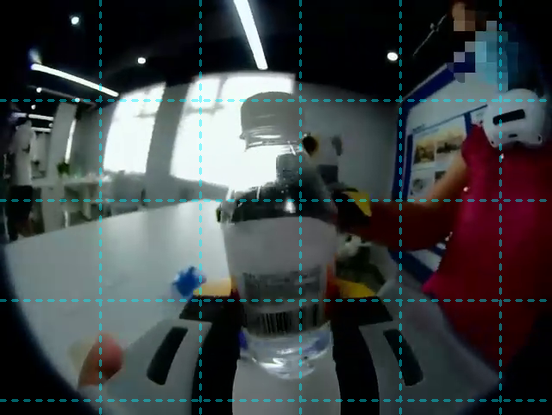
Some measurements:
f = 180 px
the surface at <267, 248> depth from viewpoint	0.07 metres.
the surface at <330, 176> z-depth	0.21 metres.
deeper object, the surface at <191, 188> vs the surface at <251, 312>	The surface at <191, 188>.
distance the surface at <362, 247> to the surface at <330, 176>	1.55 metres.
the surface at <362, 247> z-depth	1.54 metres.
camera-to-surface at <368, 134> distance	2.20 metres.
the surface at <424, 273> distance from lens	1.30 metres.
